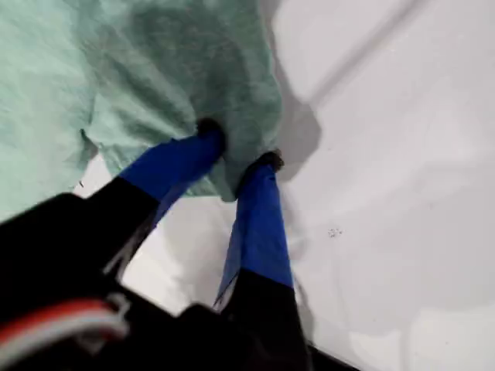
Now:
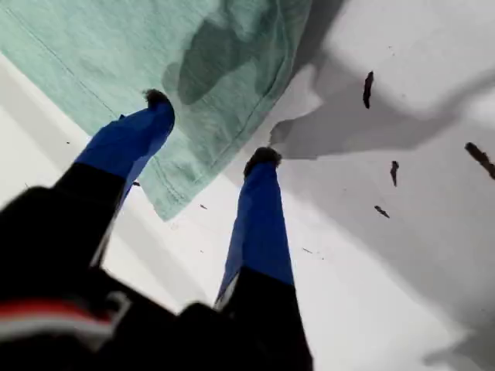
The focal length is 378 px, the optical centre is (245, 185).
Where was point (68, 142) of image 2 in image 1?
out of view
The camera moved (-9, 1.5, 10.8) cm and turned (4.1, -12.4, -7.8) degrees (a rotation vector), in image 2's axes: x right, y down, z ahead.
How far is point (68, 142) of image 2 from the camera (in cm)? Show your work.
Match in image 1: out of view, so can't triangulate
Depth by eye: about 22.2 cm
